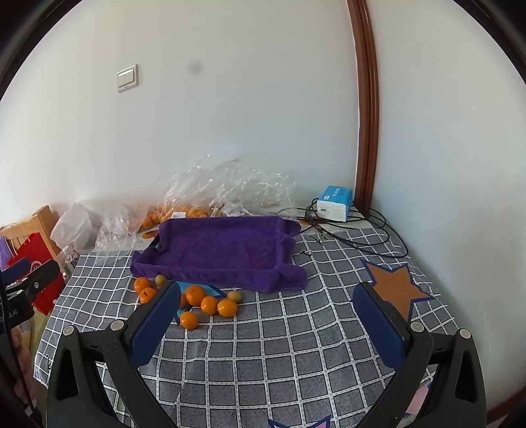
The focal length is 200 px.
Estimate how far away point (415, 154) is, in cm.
40.6
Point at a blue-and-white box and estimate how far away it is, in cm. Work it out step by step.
Position in the image: (333, 205)
Edge pixels: (318, 198), (350, 206)
Size in pixels = √((350 - 318)² + (206 - 198)²) = 33 px
Physical size ≈ 9.5 cm
Distance from the camera = focal length × physical size / size in pixels = 200 × 9.5 / 33 = 57.6 cm
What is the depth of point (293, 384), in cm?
21.3
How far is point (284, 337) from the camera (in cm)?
28.4
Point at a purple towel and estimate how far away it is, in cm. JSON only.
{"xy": [238, 252], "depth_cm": 46.7}
